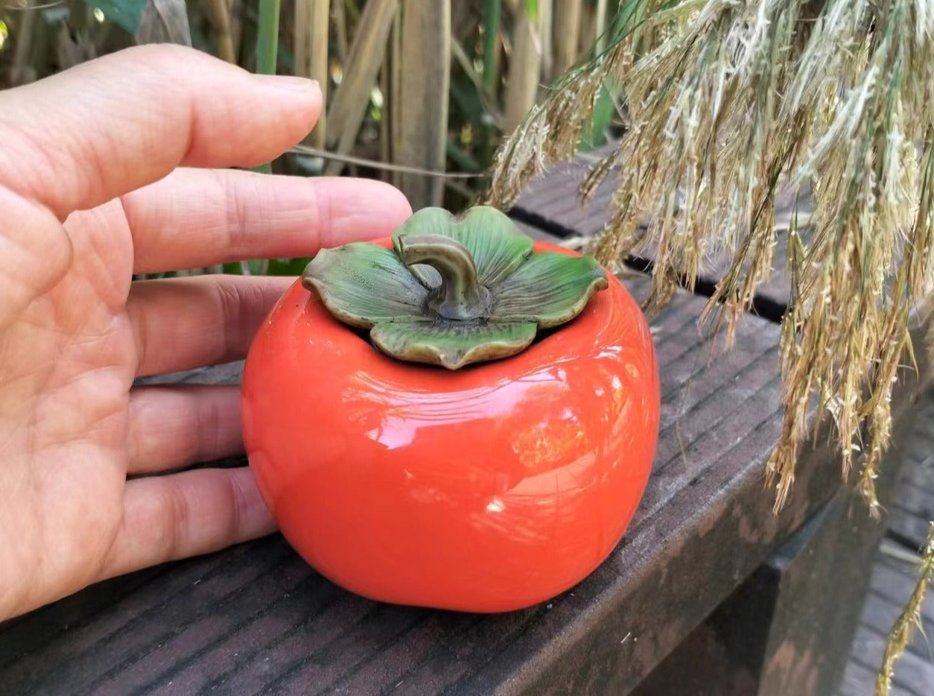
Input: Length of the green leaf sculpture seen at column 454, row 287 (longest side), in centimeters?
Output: 6.4 cm
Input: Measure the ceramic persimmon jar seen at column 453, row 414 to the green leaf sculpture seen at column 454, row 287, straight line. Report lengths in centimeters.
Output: 3.3 cm
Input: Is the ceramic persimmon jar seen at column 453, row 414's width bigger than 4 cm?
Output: Yes
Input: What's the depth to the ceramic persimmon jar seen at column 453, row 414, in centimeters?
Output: 26.0 cm
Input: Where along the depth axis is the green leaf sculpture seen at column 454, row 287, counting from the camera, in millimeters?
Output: 282 mm
